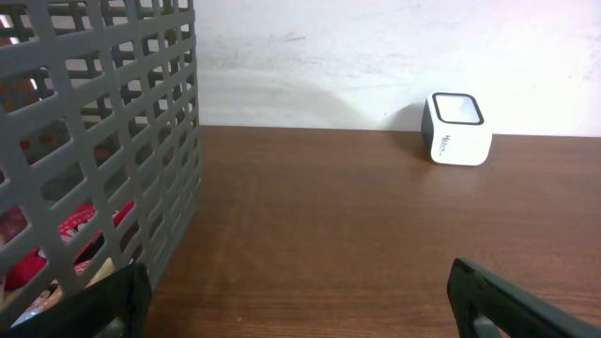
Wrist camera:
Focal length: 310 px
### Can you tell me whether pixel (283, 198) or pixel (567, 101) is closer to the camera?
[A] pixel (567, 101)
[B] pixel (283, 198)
B

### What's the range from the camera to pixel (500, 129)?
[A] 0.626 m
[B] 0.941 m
A

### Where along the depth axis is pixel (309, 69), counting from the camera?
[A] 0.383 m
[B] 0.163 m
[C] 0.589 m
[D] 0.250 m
C

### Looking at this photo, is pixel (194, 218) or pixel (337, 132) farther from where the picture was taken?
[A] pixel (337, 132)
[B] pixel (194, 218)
A

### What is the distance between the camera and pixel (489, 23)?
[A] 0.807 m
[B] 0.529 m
B

